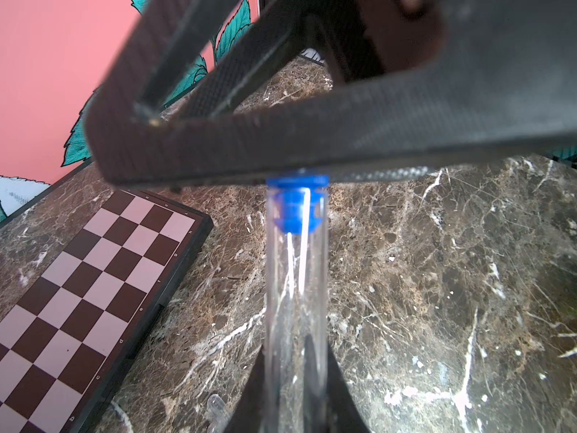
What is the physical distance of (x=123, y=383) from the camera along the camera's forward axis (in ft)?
0.863

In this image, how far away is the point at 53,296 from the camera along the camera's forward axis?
276 millimetres

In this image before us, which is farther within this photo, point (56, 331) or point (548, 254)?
point (548, 254)

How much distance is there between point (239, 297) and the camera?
1.005 ft

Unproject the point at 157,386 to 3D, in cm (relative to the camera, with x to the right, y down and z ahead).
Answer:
(-13.9, 16.9, 26.2)

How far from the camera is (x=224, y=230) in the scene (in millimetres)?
350

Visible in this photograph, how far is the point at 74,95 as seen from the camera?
382 mm

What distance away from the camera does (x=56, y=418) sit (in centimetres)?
22.6

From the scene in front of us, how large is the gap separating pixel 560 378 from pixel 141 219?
52.2 cm

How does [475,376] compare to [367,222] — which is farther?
[367,222]

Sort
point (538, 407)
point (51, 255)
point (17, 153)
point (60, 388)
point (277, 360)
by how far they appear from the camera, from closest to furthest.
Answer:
point (277, 360)
point (60, 388)
point (538, 407)
point (51, 255)
point (17, 153)

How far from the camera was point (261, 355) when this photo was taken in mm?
69

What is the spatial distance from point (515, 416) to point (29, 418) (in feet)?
1.541

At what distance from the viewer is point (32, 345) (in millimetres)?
253

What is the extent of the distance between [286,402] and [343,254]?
0.920ft

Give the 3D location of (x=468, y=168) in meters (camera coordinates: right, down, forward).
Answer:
(0.308, -0.077, 0.410)

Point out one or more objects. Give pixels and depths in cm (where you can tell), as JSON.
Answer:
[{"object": "clear test tube", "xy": [296, 285]}, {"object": "chessboard", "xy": [72, 300], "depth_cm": 27.4}, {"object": "marble table", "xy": [436, 281], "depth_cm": 31.8}, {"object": "bright-blue stopper", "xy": [294, 210]}]

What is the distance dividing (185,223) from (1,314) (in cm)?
23.1
